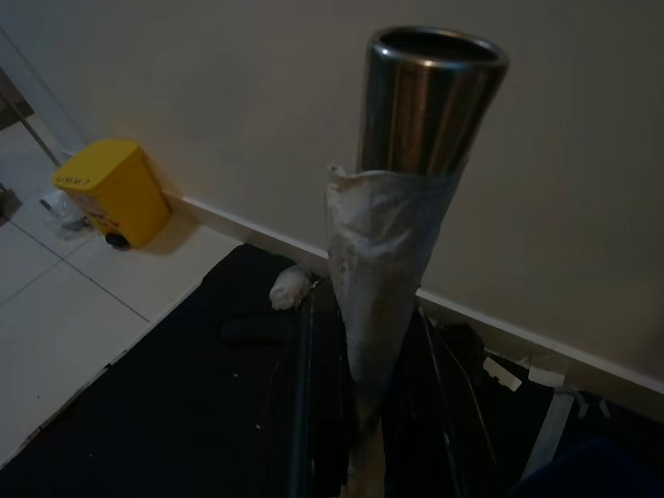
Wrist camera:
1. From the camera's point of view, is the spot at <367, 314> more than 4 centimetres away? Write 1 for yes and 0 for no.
1
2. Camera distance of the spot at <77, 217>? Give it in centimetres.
131.3
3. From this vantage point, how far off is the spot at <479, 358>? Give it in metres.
0.727
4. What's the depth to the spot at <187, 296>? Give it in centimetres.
102.8
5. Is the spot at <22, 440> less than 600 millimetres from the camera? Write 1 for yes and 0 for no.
0
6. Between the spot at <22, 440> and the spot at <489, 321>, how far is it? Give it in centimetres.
96.7
